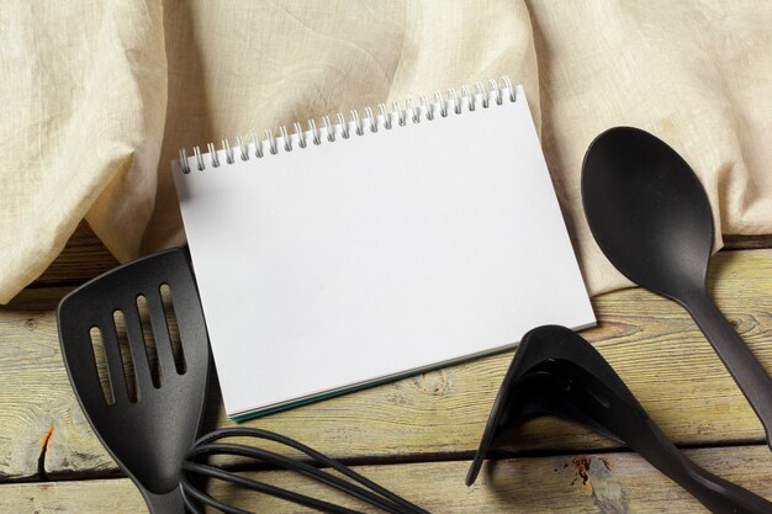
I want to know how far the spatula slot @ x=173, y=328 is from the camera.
71.8 cm
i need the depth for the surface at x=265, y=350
70.0 cm
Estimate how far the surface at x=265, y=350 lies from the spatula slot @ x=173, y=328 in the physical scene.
5.8 cm
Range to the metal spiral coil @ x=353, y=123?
73.7 cm
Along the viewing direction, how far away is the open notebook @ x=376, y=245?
71.8 cm
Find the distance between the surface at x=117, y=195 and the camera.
71.5 cm
